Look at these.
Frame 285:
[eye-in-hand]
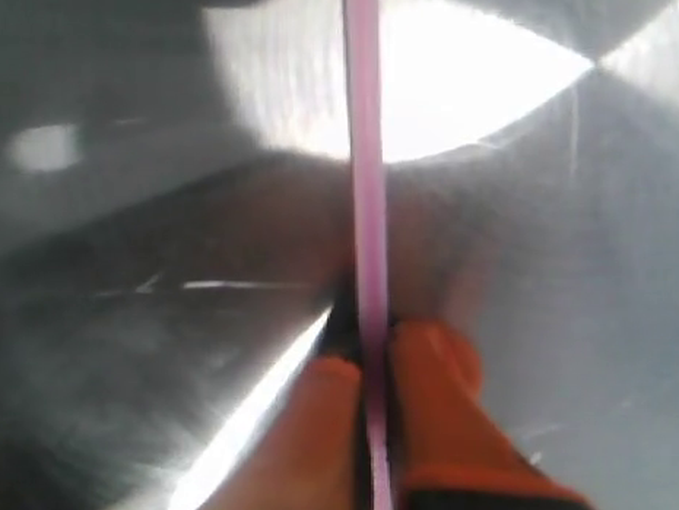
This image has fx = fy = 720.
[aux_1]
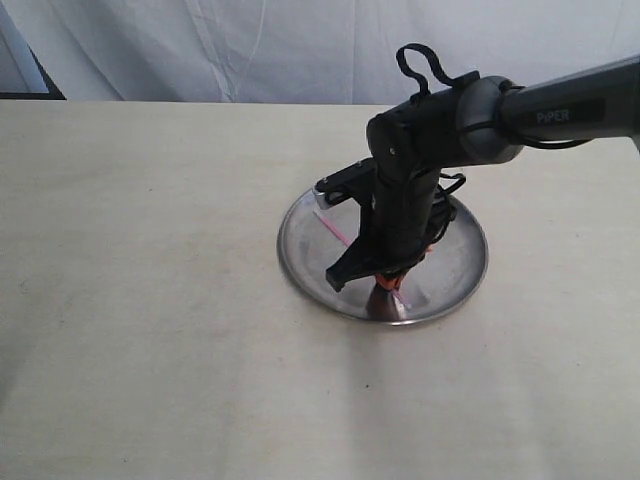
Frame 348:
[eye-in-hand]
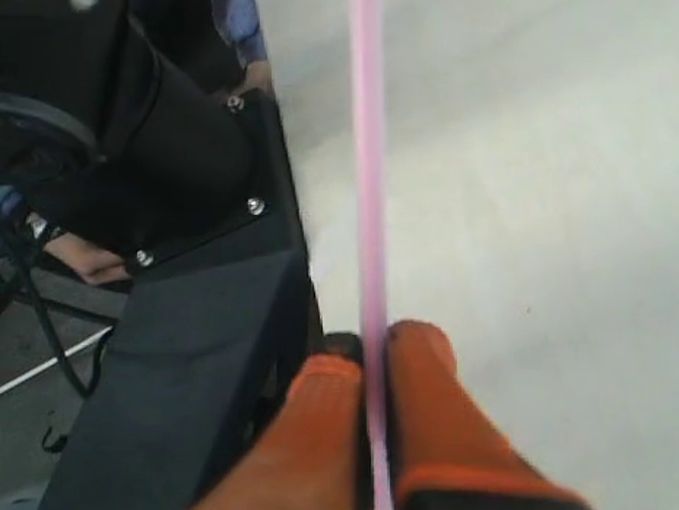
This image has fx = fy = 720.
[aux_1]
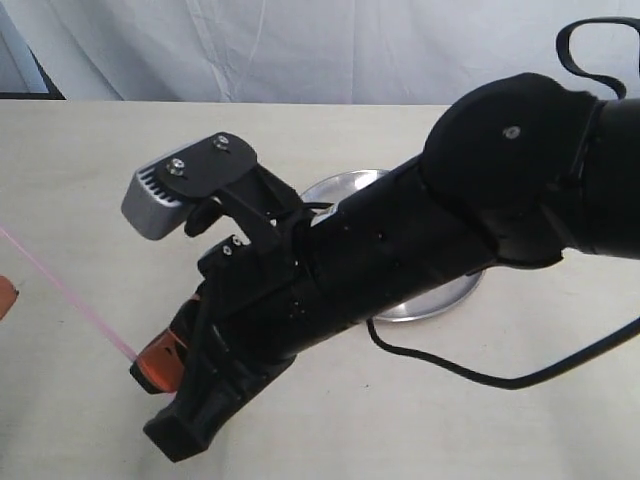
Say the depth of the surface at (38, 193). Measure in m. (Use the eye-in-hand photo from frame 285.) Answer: Roughly 0.097 m from the viewpoint.
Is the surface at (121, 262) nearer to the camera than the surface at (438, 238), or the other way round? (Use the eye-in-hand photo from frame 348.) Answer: Going with the surface at (438, 238).
